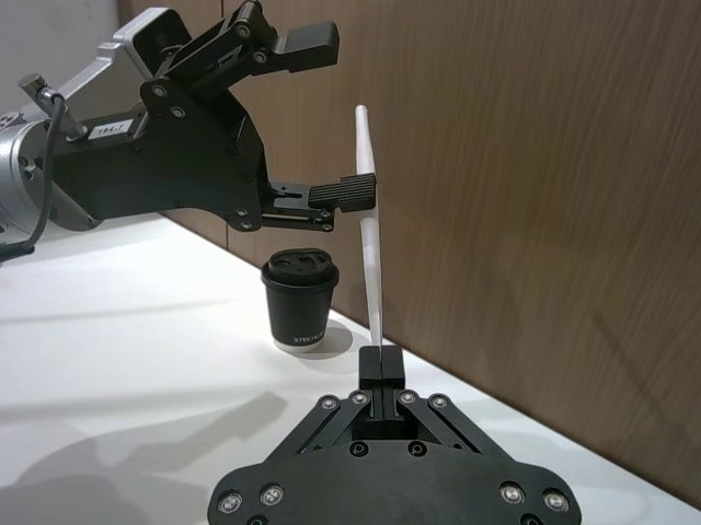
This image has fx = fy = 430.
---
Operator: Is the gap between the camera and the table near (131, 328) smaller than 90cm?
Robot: yes
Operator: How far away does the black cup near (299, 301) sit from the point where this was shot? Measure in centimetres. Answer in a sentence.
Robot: It's roughly 46.6cm from the lens.
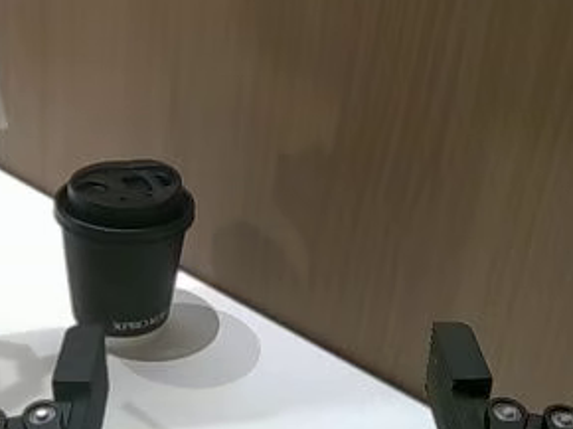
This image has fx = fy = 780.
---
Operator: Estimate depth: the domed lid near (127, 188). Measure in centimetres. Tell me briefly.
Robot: Depth: 47.5cm.
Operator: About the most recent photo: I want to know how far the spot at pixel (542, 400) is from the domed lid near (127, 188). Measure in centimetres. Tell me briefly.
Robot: approx 27.0cm
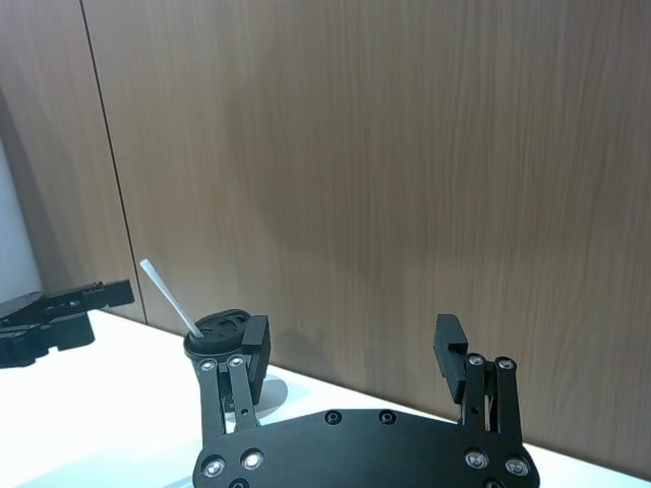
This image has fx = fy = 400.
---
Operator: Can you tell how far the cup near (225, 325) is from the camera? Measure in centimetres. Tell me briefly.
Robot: Around 45.7cm.
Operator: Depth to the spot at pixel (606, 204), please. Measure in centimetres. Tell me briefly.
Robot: About 31.2cm from the camera.
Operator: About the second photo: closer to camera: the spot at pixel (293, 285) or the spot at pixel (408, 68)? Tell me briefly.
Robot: Looks like the spot at pixel (408, 68).
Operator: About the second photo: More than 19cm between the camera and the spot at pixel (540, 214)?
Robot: yes
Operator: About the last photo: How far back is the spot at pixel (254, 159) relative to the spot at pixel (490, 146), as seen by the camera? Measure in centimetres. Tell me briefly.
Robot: Around 13.3cm deeper.
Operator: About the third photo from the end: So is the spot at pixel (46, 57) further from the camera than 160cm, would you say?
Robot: no
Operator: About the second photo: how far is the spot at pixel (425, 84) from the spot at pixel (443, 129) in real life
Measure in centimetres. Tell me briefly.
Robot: Around 2.7cm, point to point.
